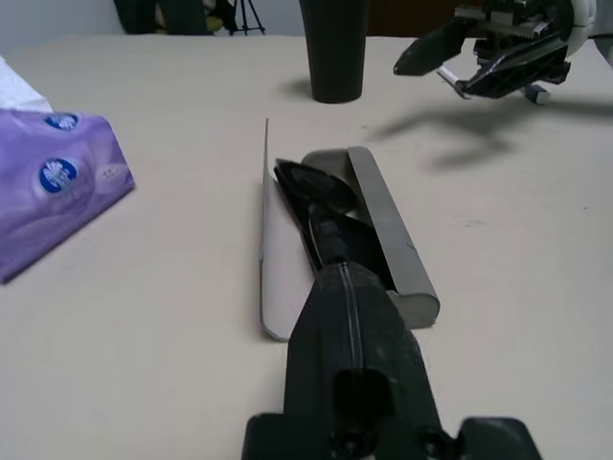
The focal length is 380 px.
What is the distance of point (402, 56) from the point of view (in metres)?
0.297

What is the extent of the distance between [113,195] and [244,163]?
110mm

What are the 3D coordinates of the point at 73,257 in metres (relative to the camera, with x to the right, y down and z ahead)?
(-0.155, 0.016, 0.246)

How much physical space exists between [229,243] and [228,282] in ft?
0.116

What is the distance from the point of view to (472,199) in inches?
10.43

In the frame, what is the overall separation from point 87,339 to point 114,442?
0.063m

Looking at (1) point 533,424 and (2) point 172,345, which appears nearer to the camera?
(1) point 533,424

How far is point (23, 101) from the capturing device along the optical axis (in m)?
0.266

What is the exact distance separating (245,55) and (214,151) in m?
0.392

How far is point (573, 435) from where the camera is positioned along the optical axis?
140 millimetres

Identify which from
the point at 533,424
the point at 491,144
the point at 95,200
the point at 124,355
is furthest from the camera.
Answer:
the point at 491,144

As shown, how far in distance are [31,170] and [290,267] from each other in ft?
0.572

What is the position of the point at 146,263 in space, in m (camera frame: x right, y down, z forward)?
(-0.102, 0.019, 0.237)

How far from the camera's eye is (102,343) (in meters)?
0.189

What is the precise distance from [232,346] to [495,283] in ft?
0.469

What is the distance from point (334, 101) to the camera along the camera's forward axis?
433 millimetres

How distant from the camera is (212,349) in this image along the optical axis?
182 mm

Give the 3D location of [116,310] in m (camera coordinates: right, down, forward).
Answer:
(-0.106, 0.043, 0.206)

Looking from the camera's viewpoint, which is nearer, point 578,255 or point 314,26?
point 578,255

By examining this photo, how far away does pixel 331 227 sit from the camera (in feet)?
0.668

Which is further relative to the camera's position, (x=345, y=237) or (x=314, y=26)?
(x=314, y=26)

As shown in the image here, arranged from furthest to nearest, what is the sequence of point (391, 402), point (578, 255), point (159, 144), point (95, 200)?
point (159, 144) → point (95, 200) → point (578, 255) → point (391, 402)

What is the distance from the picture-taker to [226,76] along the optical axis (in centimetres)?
56.3
